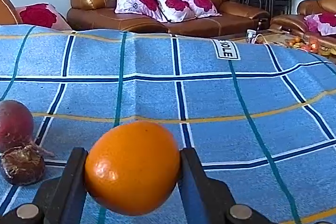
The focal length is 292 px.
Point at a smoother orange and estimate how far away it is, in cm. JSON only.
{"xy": [133, 168], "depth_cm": 9.8}
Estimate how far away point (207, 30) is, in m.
2.587
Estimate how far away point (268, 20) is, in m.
3.255
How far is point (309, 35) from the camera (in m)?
2.587
